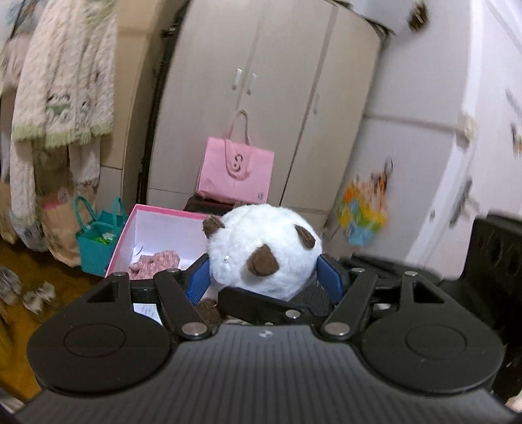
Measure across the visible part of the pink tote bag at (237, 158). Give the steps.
Actual size ≈ 43.1 cm
Edge pixels: (229, 203), (246, 112)
Size in pixels = √((246 - 229)² + (203 - 112)²) = 93 px
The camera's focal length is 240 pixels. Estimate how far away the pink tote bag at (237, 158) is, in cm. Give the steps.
Depth = focal length · actual size / size in pixels = 240 · 43.1 / 93 = 111.2 cm
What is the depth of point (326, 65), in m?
1.085
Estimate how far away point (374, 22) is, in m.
1.015
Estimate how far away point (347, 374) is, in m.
0.040
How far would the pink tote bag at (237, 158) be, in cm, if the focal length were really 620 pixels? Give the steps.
Depth = focal length · actual size / size in pixels = 620 · 43.1 / 93 = 287.3 cm
